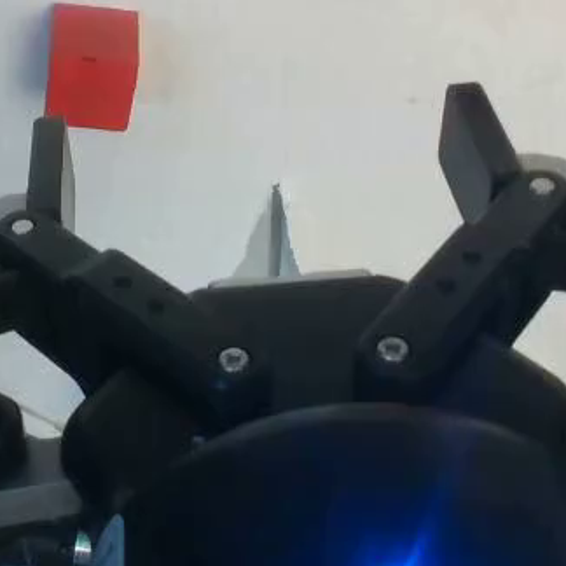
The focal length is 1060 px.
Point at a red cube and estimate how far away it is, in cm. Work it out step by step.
Location: (95, 42)
Edges: (89, 127), (97, 8)
Apparent span = √((97 - 89)² + (127 - 8)²) = 119 px
Real span ≈ 6.7 cm
Depth = focal length × real span / apparent span = 1060 × 6.7 / 119 = 59.7 cm
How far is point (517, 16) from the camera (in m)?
0.611
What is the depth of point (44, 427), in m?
0.884
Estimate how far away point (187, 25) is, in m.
0.615
